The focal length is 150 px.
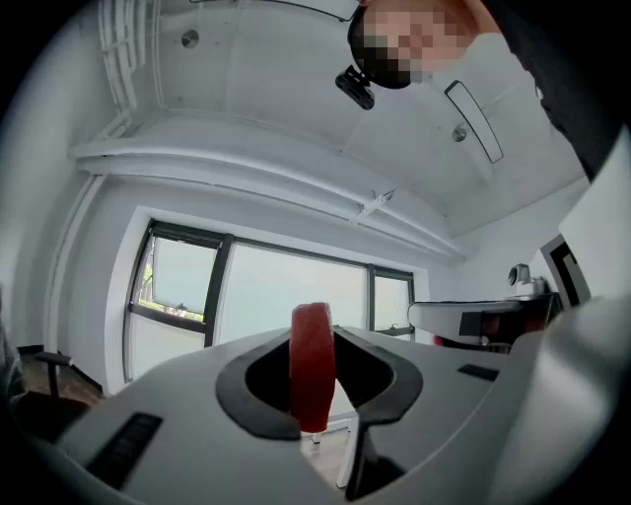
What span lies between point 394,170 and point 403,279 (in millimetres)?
1651

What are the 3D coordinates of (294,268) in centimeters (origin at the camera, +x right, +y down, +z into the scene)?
(-22.9, 16.6, 154.7)

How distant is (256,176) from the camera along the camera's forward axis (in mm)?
935

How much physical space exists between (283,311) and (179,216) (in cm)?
129.2

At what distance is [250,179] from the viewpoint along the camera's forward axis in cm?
92.9

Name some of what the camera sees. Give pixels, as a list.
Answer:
- meat [312,364]

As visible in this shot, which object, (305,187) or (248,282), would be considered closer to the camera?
(305,187)

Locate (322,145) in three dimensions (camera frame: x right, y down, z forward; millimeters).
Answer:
(87, -1376, 1658)

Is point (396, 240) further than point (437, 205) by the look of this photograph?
No

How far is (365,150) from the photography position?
169.6 centimetres

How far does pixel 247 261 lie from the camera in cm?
138.8

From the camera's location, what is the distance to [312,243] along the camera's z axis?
4.454 ft

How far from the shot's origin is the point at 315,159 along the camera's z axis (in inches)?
60.43

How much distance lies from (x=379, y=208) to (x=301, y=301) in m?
1.140

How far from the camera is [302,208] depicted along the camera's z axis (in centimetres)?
128.4

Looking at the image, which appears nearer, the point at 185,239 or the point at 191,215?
the point at 191,215

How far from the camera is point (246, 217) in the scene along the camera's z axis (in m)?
1.164

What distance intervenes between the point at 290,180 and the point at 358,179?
1.080 meters
